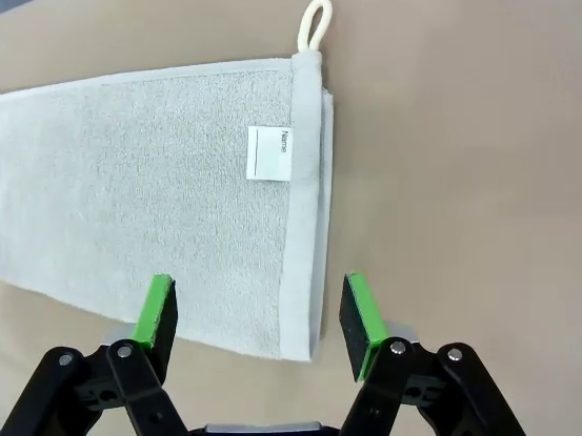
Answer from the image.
Question: How wide do my fingers need to spread to hold the white label located at (266,153)? Use cm.
Answer: 2.7 cm

Question: how far away is the cream-white towel located at (139,194) from the camera in this shot
Use cm.
Answer: 26.4 cm

Question: Find the depth of the white label located at (266,153). Use cm.
Answer: 22.6 cm

